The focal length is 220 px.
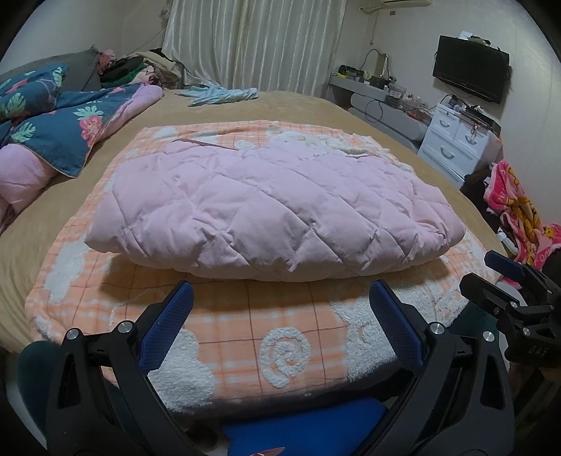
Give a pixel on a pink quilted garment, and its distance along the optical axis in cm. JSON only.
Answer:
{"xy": [274, 210], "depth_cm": 26.6}

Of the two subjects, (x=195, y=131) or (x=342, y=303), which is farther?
(x=195, y=131)

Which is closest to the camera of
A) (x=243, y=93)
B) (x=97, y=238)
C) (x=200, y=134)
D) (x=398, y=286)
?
(x=97, y=238)

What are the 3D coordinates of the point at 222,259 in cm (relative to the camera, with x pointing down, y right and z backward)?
(4.1, -6.6, -23.9)

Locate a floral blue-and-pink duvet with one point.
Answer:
(63, 133)

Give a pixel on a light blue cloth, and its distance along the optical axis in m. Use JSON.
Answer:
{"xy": [221, 95], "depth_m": 1.088}

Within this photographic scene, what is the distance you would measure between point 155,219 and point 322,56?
10.114ft

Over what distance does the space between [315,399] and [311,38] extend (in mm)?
3216

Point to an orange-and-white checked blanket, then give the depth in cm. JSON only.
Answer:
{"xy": [288, 337], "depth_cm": 25.8}

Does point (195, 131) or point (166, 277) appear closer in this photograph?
point (166, 277)

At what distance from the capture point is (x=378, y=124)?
71.68 inches

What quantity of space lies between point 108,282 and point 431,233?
21.90 inches

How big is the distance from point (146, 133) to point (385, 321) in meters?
0.85

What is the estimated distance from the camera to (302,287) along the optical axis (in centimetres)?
31.5

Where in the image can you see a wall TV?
[470,70]

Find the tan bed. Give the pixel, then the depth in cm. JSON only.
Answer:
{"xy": [288, 105], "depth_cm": 114.2}

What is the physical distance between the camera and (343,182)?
34.5 cm

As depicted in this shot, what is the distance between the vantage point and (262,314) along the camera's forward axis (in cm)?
27.5

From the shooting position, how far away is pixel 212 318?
258mm

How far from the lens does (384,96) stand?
1943 mm

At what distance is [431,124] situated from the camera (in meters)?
1.30

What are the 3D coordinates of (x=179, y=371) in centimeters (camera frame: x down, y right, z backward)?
(18.4, -12.5, -19.9)

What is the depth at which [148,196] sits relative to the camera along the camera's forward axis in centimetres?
23.0
